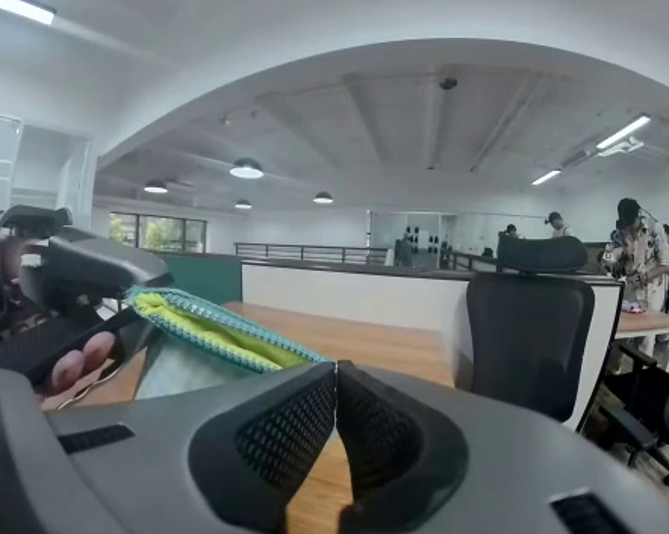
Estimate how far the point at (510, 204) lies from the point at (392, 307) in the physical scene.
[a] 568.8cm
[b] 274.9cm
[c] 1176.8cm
a
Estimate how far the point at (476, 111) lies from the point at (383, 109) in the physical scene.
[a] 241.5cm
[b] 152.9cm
b
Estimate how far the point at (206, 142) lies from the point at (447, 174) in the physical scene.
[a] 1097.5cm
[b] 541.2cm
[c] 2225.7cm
b
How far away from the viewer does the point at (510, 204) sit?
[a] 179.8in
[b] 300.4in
a
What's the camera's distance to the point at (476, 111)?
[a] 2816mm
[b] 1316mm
a
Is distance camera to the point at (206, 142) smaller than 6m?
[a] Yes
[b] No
a
